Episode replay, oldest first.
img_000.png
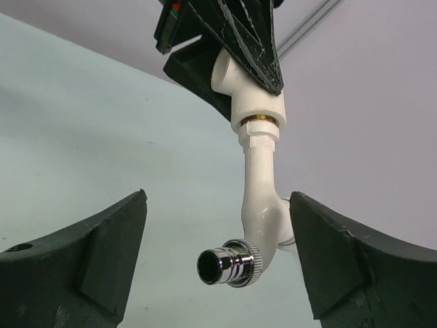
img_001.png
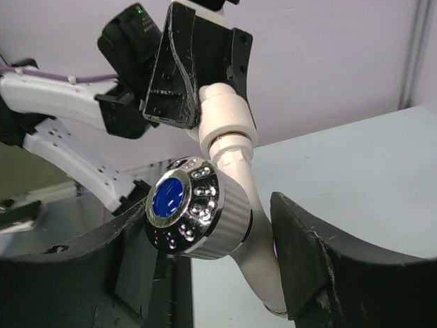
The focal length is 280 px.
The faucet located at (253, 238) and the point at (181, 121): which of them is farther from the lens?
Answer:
point at (181, 121)
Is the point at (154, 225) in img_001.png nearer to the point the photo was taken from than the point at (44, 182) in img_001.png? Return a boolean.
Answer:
true
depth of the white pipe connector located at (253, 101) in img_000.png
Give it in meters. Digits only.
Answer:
0.172
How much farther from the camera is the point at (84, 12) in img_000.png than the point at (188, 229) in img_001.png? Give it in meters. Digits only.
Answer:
0.526
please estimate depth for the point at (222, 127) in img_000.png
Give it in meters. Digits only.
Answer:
0.856
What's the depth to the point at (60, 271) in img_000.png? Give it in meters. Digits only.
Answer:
0.070
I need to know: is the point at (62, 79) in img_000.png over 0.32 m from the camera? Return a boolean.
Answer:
true
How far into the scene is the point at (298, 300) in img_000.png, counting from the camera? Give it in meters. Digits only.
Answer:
0.646
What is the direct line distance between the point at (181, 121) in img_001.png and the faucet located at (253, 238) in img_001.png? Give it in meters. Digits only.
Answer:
0.095
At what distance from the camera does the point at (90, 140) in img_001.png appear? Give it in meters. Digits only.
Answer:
0.801
